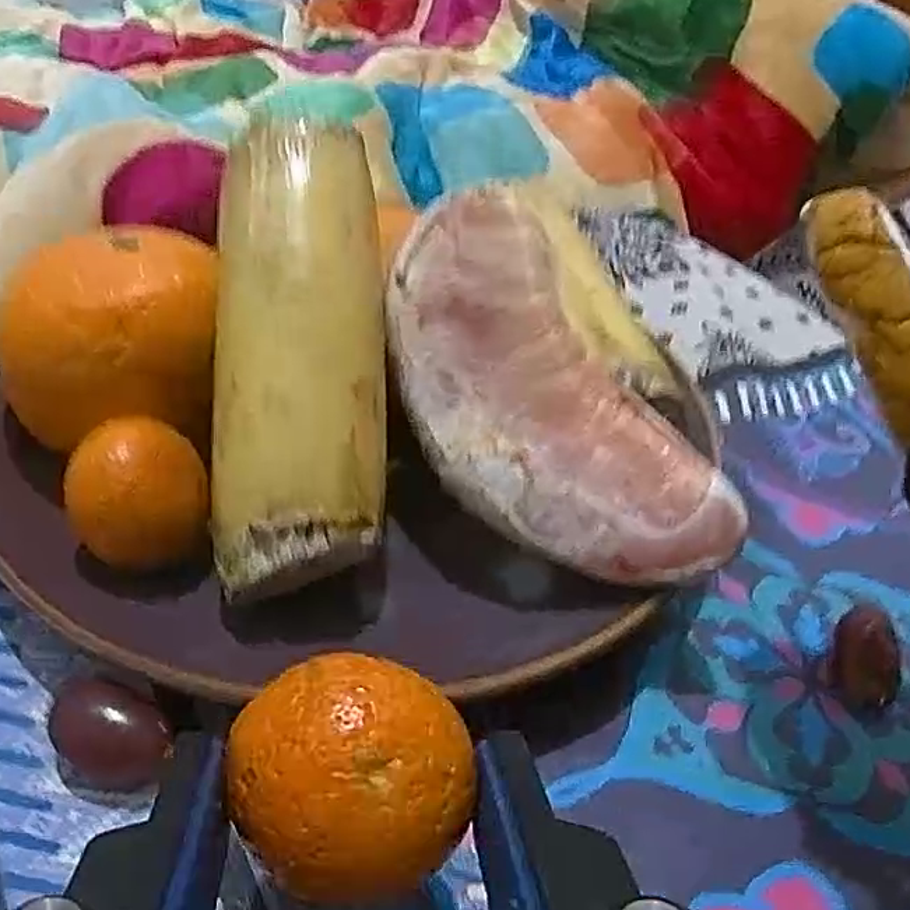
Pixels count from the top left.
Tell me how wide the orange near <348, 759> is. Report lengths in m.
roughly 0.033 m
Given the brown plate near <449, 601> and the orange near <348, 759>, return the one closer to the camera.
the orange
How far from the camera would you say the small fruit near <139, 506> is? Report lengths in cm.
roughly 17.3 cm
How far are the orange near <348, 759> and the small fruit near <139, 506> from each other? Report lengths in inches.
roughly 3.4 in
